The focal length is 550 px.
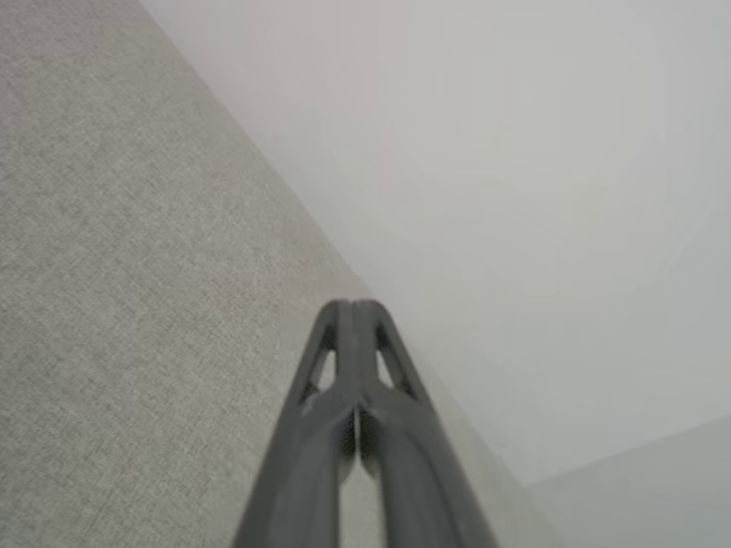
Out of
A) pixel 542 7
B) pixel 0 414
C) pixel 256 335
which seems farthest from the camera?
pixel 542 7

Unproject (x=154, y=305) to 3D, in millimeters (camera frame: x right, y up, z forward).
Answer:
(-95, -14, 250)

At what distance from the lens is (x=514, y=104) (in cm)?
57.5

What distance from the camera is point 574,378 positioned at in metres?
0.790

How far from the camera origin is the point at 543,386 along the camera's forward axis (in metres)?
0.803

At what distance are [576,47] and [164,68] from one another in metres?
0.392

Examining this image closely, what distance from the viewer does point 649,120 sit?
1.858ft

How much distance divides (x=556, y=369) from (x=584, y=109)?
37.3 centimetres

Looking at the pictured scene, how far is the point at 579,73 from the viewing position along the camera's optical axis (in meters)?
0.547

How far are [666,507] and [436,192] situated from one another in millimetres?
675

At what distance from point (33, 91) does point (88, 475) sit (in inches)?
6.94

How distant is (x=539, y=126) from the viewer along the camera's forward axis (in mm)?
585

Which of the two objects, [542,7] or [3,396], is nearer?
[3,396]

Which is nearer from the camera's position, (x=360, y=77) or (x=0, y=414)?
(x=0, y=414)

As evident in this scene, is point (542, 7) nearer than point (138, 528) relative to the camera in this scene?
No

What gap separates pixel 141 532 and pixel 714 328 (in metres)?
0.739

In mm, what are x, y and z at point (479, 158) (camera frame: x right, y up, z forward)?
(128, 131, 616)

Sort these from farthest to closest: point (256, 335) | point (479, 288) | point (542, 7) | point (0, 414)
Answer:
point (479, 288) → point (542, 7) → point (256, 335) → point (0, 414)

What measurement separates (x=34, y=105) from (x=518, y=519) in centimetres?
49.7

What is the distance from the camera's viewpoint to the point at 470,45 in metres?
0.544

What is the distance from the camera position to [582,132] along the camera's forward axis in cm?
58.4

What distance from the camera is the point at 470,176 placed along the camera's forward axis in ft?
2.068

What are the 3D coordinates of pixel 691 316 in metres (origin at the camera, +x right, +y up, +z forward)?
(0.413, -0.053, 0.711)
